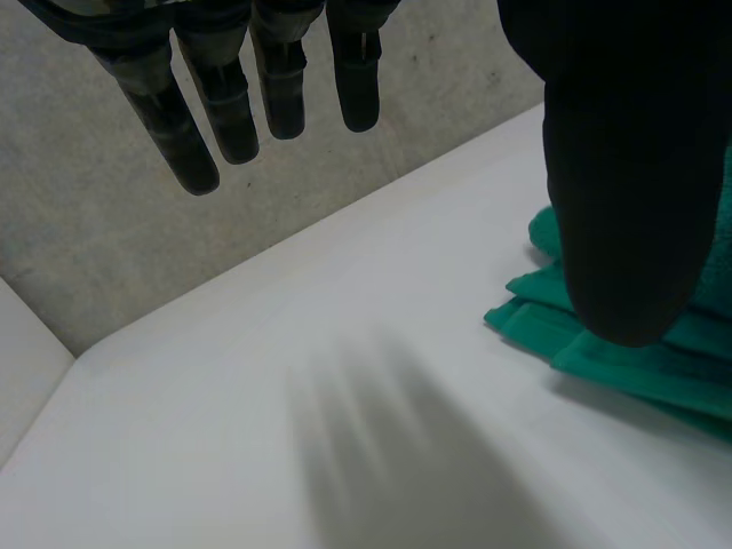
distance camera to point (245, 477):
26.8 centimetres.
distance camera to point (440, 323):
31.7 centimetres.
distance camera to point (17, 294):
63.5 centimetres.
